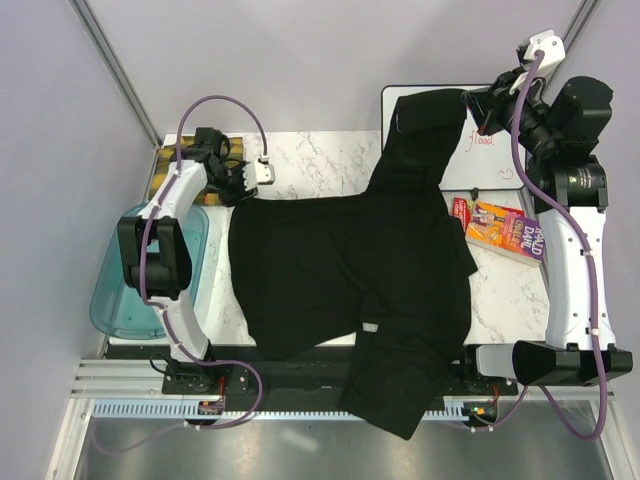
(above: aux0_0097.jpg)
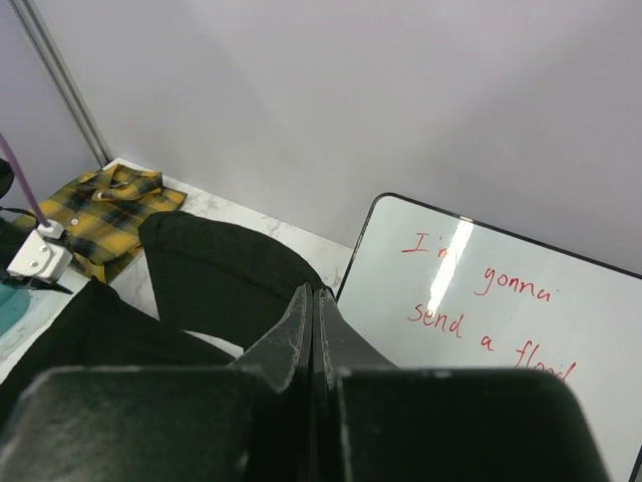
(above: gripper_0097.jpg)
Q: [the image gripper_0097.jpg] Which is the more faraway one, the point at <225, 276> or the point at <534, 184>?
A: the point at <534, 184>
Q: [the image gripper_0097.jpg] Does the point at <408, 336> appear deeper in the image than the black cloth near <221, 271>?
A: yes
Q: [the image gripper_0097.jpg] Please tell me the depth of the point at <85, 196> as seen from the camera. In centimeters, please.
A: 81.8 centimetres
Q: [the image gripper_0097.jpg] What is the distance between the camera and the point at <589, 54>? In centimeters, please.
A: 37.9 centimetres
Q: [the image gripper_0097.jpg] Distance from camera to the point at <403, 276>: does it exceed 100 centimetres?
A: no
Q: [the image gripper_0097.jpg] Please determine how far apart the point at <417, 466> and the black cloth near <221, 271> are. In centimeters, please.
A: 17.1 centimetres
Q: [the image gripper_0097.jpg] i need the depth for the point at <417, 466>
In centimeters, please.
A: 2.9 centimetres
